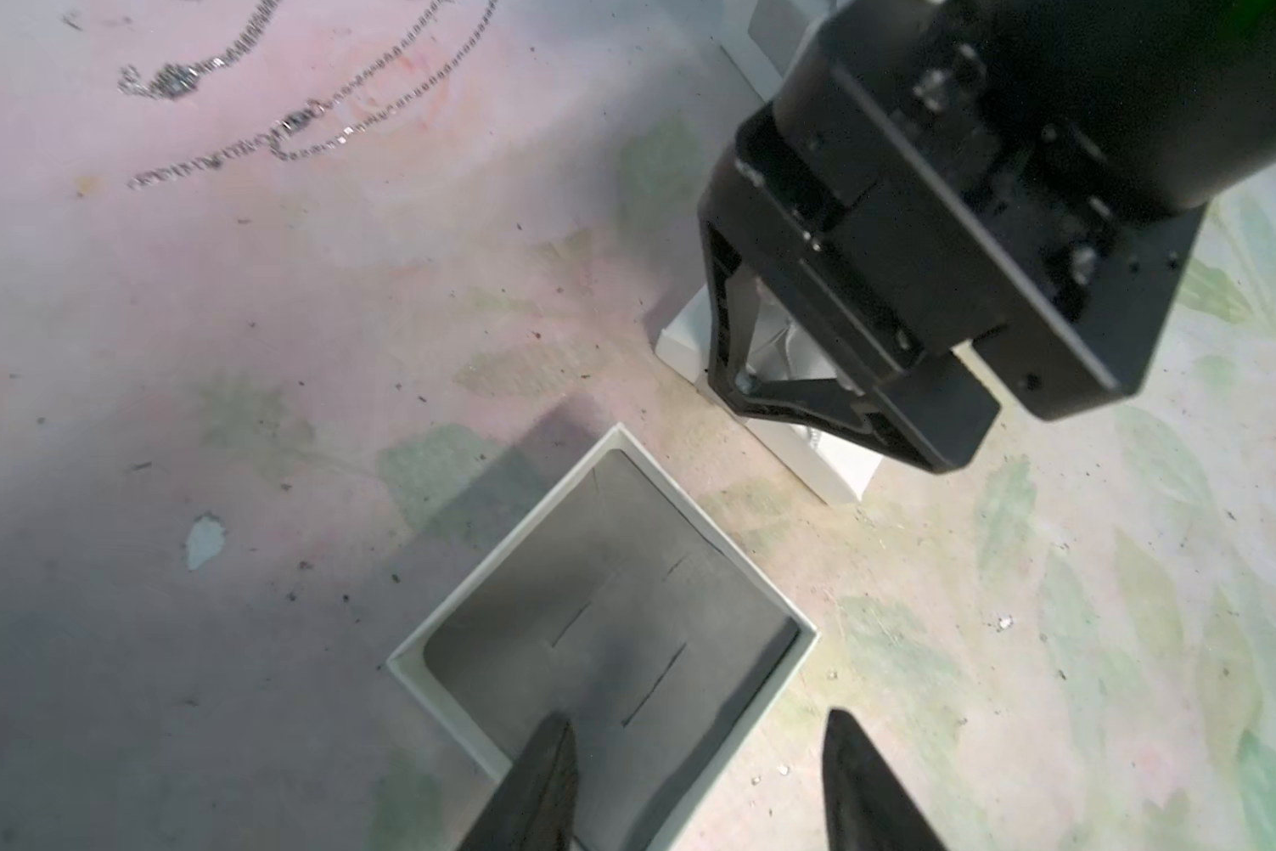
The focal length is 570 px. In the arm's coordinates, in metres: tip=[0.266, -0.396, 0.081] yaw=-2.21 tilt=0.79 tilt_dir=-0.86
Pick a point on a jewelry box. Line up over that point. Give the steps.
Jewelry box: at (712, 747)
Going straight down, the gripper lands at: (658, 679)
Gap right in the image ~ 0.014 m
Gap up in the image ~ -0.015 m
Image right, in the arm's axes = (cos(yaw), sin(yaw)) = (cos(-2.21), sin(-2.21)) = (-0.597, -0.803)
Image up, in the arm's axes = (-sin(yaw), cos(yaw)) = (0.803, -0.597)
Move = gap right * image right + gap up * image up = 0.014 * (-0.597, -0.803) + (-0.015) * (0.803, -0.597) = (-0.020, -0.002) m
Target = tip + move = (0.266, -0.396) + (-0.020, -0.002) = (0.246, -0.398) m
Length of the move = sqrt((-0.020)**2 + (-0.002)**2) = 0.02010 m
Already lined up (within 0.02 m)? 0.02010 >= 0.02, so no
